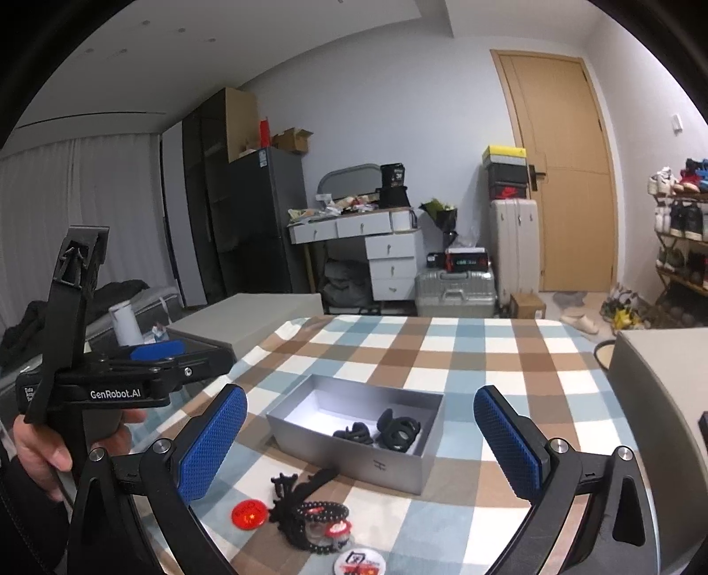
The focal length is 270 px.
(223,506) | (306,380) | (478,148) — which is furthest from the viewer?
(478,148)

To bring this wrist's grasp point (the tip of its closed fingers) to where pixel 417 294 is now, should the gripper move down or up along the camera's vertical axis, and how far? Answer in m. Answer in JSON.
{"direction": "up", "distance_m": 0.114}

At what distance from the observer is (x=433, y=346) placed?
516 millimetres

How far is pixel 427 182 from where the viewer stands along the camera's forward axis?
1.95 m

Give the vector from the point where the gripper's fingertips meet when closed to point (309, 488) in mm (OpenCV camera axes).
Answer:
(-56, 150, 104)

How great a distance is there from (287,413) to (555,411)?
0.35 metres

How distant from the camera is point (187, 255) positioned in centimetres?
259.3

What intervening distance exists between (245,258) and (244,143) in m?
1.16

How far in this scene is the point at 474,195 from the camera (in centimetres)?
185.2

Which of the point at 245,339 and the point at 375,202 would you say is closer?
the point at 245,339

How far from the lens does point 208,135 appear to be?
199.3 centimetres

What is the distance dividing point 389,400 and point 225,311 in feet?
2.22

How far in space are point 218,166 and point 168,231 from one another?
3.747 feet

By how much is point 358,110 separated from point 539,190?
1.62m

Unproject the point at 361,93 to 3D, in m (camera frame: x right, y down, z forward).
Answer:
(-0.008, -1.855, 1.825)

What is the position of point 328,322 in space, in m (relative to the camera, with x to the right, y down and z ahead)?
(-0.086, 0.039, 0.706)

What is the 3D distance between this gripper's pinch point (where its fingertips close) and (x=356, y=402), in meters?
0.23

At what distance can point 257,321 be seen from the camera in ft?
2.16

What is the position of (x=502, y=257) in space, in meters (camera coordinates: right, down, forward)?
(0.851, -0.303, 1.486)

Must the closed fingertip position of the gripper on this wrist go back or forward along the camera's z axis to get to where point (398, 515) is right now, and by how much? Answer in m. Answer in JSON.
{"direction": "forward", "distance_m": 0.071}

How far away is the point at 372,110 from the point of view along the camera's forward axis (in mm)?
1860

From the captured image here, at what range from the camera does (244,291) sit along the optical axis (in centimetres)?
244.6

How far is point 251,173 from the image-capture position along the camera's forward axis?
1.91 metres

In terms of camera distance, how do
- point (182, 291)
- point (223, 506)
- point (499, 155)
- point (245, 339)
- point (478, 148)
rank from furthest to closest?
point (182, 291), point (478, 148), point (499, 155), point (245, 339), point (223, 506)

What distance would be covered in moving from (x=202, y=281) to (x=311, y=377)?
9.516 feet

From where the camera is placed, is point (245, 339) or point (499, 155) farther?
point (499, 155)

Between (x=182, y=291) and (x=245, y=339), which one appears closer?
(x=245, y=339)
